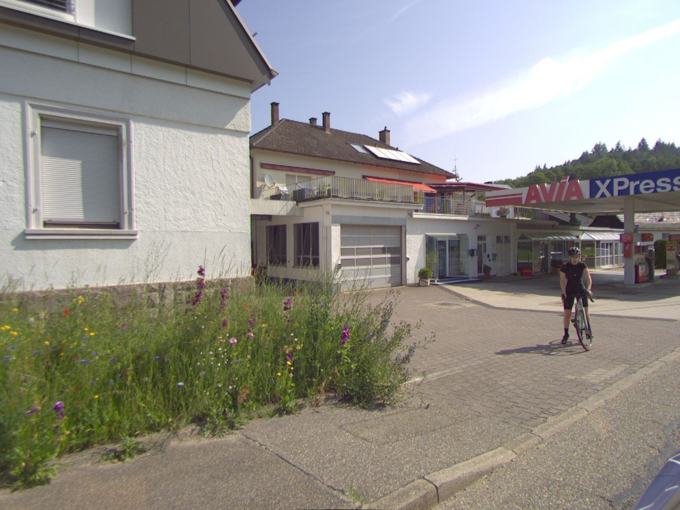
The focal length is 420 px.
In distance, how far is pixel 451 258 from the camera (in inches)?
999

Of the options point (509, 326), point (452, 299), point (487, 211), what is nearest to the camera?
point (509, 326)

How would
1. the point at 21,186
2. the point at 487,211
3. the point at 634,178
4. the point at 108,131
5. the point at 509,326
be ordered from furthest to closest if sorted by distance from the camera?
the point at 487,211, the point at 634,178, the point at 509,326, the point at 108,131, the point at 21,186

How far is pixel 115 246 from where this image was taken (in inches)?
253

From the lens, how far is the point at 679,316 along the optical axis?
10.4 m

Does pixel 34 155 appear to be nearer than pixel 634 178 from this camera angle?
Yes

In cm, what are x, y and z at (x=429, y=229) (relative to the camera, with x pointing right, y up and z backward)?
(485, 131, -2279)

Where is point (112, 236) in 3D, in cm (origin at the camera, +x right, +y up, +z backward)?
(-345, 28, -642)

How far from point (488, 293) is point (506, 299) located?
7.59ft

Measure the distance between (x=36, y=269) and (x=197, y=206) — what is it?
7.93 feet

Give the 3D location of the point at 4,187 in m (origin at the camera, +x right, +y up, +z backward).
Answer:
(-4.47, 0.87, -5.65)

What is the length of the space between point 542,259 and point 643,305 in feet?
54.8

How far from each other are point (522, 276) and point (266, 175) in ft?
55.2

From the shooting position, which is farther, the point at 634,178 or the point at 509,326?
the point at 634,178

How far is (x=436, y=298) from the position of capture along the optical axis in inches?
656

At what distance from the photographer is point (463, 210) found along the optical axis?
91.7 ft

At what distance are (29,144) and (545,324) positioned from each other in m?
10.4

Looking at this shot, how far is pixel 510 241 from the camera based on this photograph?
93.6 feet

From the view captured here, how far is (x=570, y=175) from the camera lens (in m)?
21.6

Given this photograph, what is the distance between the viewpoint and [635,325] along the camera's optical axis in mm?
9136

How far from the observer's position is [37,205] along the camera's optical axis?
19.3 ft

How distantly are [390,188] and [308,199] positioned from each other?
14.1ft

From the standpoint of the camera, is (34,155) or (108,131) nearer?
(34,155)
